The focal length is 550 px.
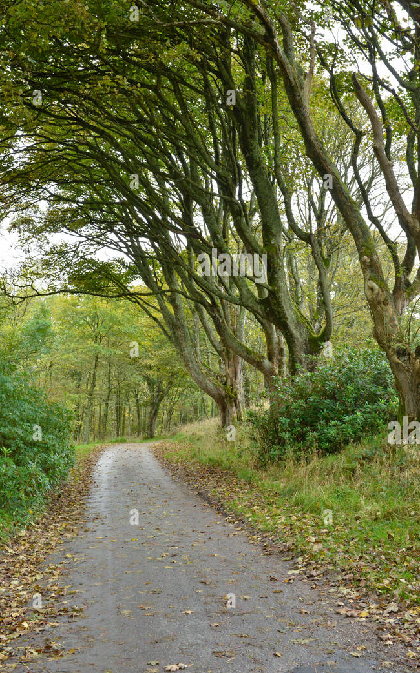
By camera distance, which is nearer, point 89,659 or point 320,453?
point 89,659

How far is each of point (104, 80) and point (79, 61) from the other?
0.85m

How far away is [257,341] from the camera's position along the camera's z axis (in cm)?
3195

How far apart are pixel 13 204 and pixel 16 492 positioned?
8.81 m

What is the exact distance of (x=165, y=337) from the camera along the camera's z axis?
1297 inches

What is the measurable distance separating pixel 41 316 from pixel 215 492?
52.1 ft

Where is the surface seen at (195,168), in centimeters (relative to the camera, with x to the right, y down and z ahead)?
(-38, -444, 1411)

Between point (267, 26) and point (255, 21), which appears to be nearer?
point (267, 26)

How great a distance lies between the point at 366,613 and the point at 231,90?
10341 mm

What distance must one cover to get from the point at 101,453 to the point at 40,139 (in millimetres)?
15322

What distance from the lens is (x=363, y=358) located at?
11.2 m

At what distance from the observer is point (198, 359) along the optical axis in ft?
67.2

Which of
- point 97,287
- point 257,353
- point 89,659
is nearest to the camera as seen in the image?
point 89,659

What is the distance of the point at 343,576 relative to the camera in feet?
18.7

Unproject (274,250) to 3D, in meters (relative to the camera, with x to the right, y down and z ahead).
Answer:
(1.47, -1.98, 12.31)

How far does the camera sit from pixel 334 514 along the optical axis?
7454mm

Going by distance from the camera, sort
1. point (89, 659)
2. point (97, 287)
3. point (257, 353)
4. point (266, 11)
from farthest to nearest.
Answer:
point (97, 287), point (257, 353), point (266, 11), point (89, 659)

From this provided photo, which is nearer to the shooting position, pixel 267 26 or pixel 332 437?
pixel 267 26

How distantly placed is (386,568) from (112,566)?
3.23m

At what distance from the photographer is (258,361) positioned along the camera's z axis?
1417cm

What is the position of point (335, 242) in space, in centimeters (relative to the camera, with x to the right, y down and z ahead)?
(411, -310, 1762)

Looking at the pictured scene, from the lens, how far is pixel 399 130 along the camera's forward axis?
12055mm

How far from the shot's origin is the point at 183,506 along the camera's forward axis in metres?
10.4
